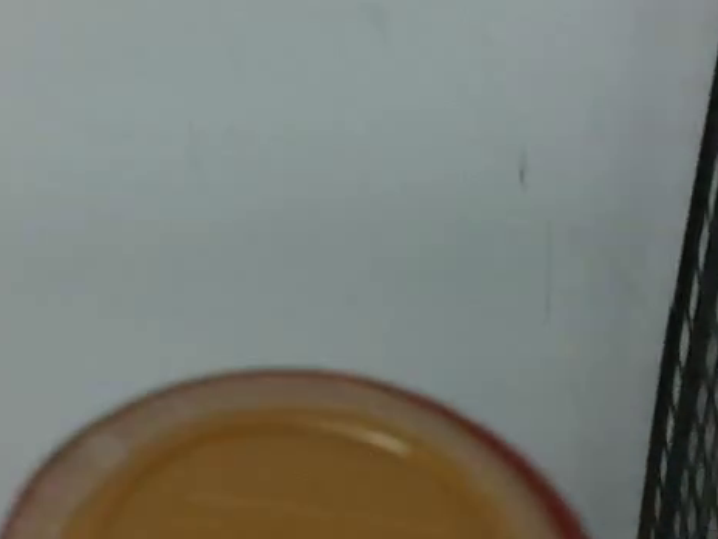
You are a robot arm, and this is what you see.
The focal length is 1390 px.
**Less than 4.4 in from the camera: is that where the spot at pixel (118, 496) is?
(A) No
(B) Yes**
(B) Yes

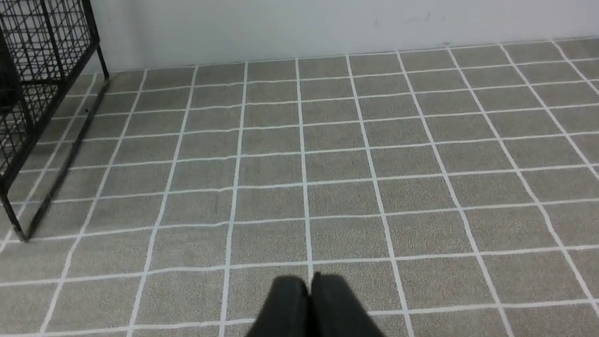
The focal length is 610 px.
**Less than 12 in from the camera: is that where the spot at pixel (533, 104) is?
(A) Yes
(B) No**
(B) No

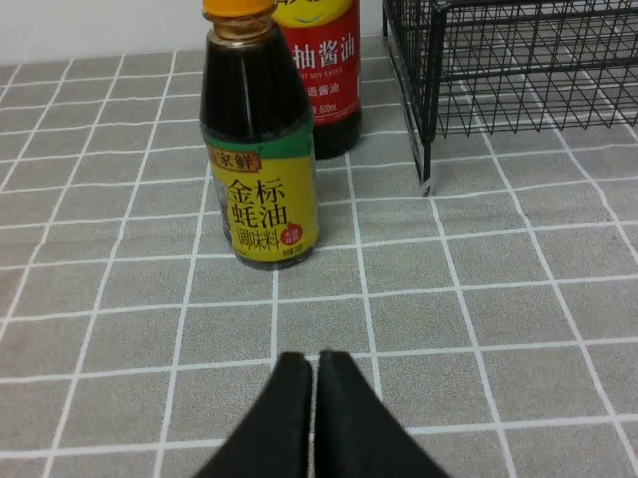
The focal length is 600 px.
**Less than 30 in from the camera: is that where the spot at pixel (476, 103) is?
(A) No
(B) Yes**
(B) Yes

